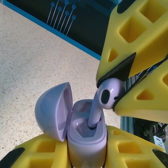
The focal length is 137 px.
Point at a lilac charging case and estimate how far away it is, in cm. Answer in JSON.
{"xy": [86, 140], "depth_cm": 6.3}
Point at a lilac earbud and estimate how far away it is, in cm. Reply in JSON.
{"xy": [109, 95], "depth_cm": 6.1}
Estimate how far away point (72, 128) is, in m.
0.070
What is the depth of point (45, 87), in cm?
38.2
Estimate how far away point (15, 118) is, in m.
0.287
